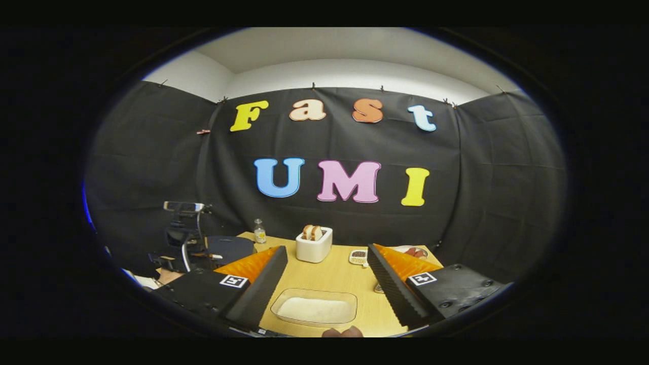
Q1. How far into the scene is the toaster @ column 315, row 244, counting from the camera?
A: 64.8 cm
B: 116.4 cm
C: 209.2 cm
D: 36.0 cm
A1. A

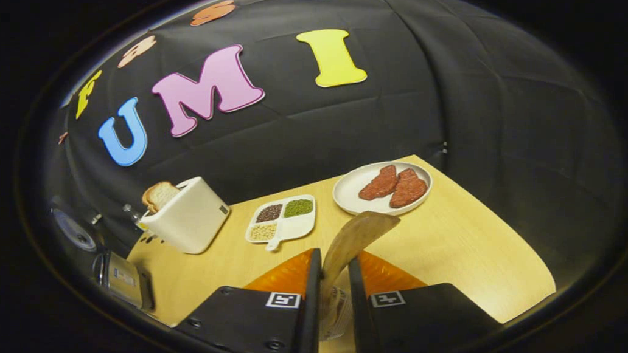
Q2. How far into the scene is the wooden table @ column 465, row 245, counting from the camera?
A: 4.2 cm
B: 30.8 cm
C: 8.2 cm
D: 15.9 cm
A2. D

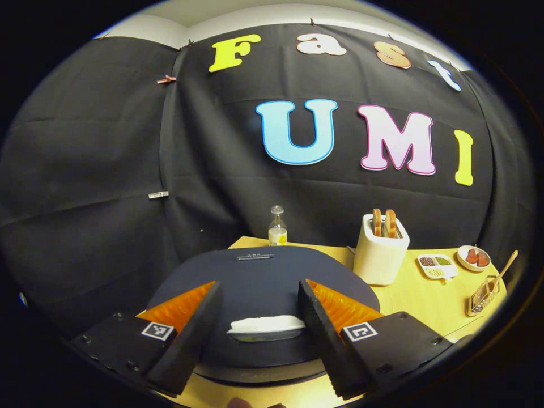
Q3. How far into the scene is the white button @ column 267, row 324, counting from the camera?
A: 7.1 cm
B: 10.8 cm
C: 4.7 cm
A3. B

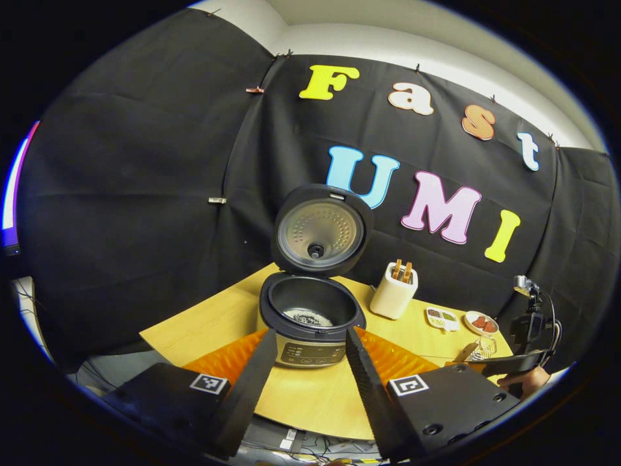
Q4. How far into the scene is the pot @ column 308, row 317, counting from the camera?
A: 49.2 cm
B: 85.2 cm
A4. A

